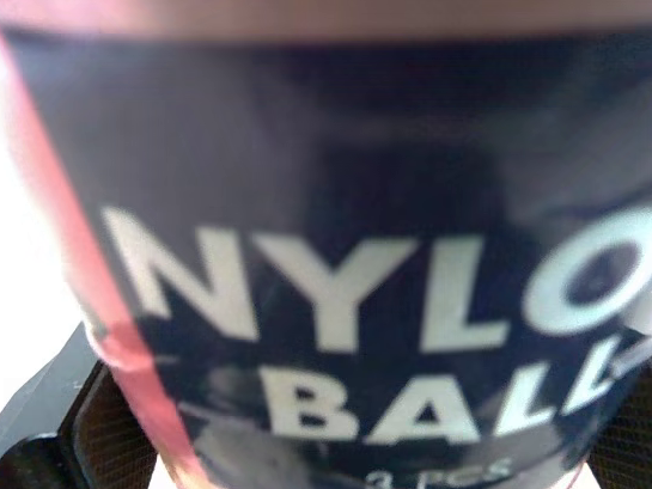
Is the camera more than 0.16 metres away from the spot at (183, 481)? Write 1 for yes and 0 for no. 0
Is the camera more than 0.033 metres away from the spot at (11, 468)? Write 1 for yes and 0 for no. 1
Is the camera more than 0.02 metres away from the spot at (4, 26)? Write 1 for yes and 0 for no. 1
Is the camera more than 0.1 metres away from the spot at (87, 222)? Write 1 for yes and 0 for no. 0
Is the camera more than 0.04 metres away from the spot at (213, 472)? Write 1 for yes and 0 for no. 1
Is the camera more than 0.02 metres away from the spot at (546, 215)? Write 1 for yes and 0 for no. 1
